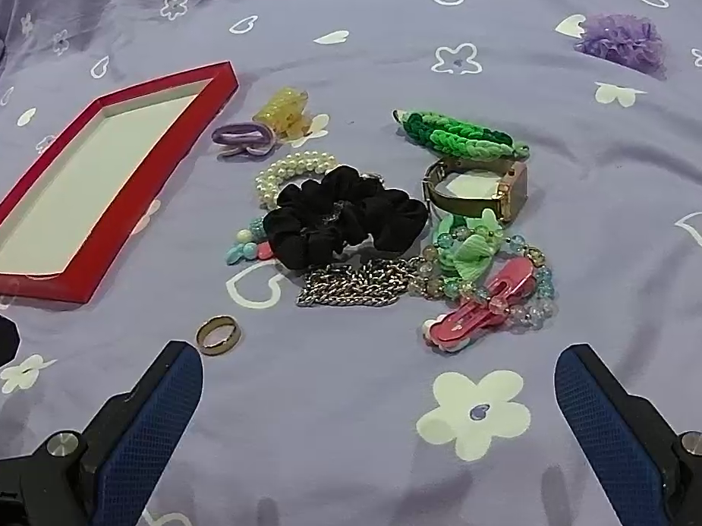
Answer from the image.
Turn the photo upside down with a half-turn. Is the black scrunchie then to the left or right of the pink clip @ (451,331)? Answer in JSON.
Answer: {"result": "right"}
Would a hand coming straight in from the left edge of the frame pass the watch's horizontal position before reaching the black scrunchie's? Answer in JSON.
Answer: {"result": "no"}
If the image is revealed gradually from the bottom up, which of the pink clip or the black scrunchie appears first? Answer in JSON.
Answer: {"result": "the pink clip"}
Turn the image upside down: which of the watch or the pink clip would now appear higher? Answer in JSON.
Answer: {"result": "the pink clip"}
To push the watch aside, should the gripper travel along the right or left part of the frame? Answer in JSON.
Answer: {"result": "right"}
